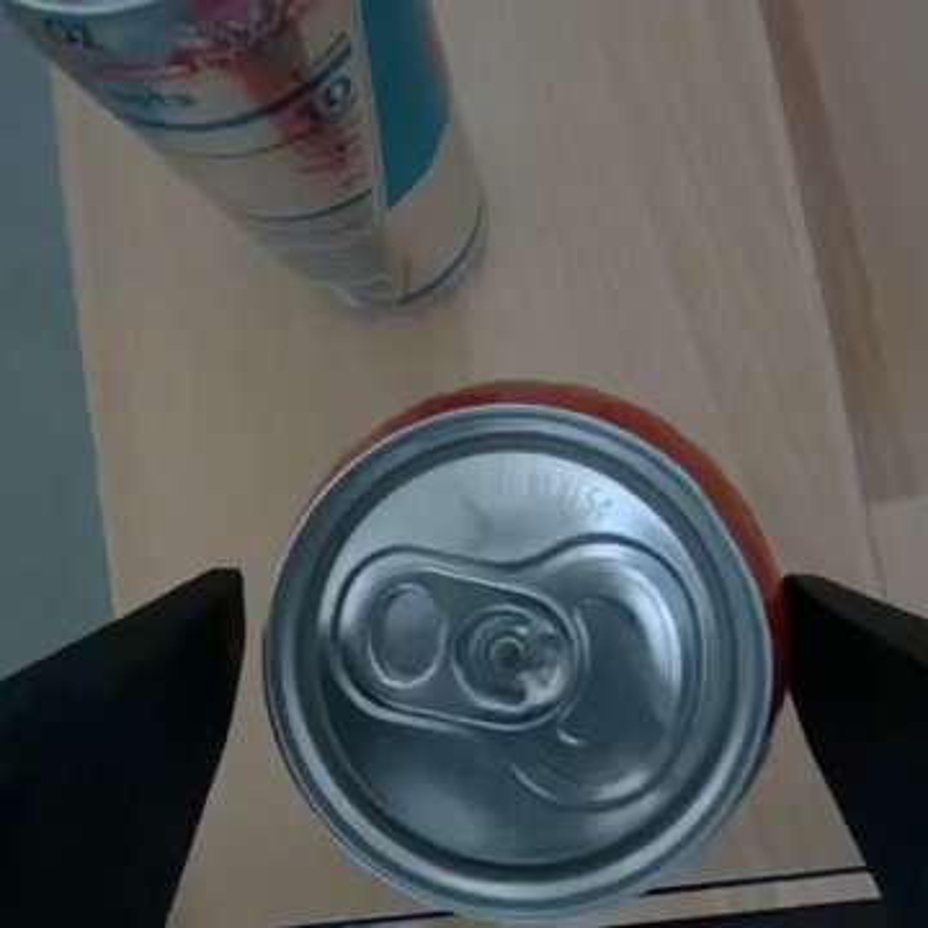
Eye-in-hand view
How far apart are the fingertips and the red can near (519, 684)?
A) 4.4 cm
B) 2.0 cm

B

